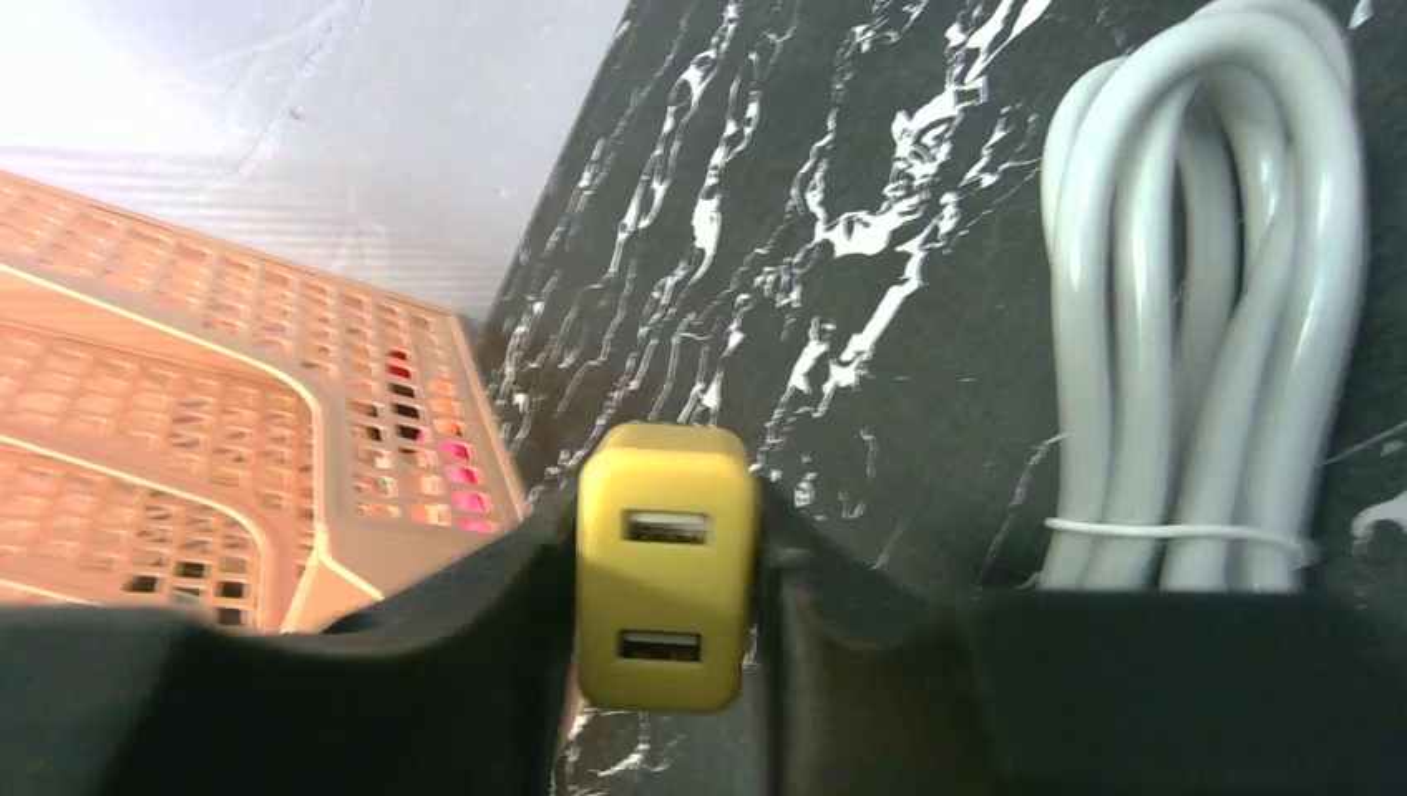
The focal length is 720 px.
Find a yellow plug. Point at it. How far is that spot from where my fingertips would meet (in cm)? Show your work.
Where the fingertips would meet: pixel (666, 490), depth ≈ 14.9 cm
Yellow plug: pixel (666, 493), depth ≈ 10.9 cm
Forward = object depth - fingertip depth = 10.9 - 14.9 = -4.0 cm
Right of the fingertips ≈ 0.2 cm
Down from the fingertips ≈ -0.4 cm
Total distance = √(forward² + right² + down²) = √((-4.0)² + 0.2² + (-0.4)²) = 4.0 cm
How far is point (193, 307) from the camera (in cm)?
33.2
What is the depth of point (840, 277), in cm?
20.5
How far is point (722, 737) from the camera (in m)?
0.197
